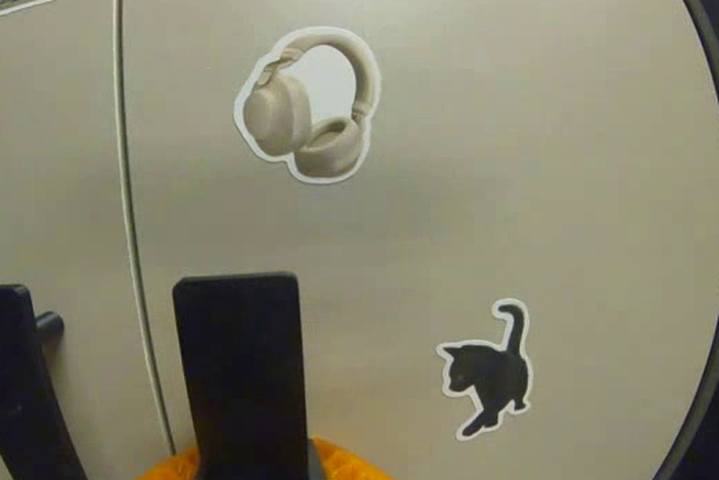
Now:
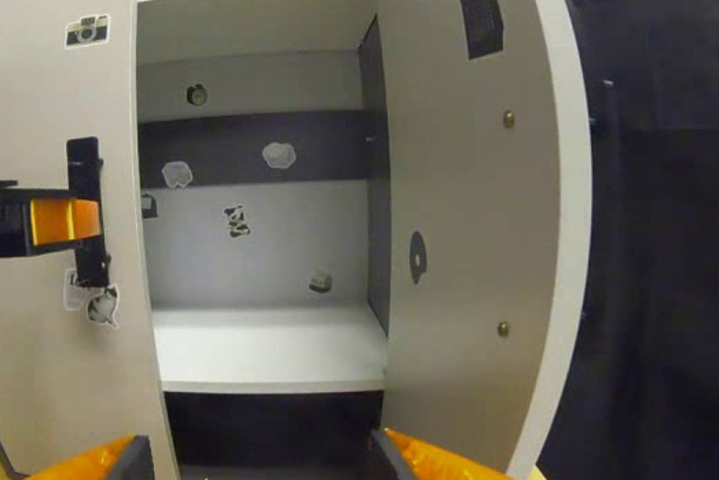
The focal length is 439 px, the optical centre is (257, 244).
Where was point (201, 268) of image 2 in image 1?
hidden
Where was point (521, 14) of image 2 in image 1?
moved
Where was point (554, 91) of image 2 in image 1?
moved
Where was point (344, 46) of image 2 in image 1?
hidden
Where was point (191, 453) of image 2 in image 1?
out of view
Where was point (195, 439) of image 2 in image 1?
out of view
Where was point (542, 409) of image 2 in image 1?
moved
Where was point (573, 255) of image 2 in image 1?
moved
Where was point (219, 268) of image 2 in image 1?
hidden
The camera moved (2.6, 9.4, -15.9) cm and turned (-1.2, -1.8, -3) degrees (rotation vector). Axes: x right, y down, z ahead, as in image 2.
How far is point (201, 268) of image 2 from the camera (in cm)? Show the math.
Match in image 1: hidden, so can't triangulate
Depth ≈ 67.8 cm
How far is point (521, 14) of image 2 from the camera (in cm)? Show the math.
Match in image 1: it moved, so can't triangulate
Depth ≈ 12.1 cm
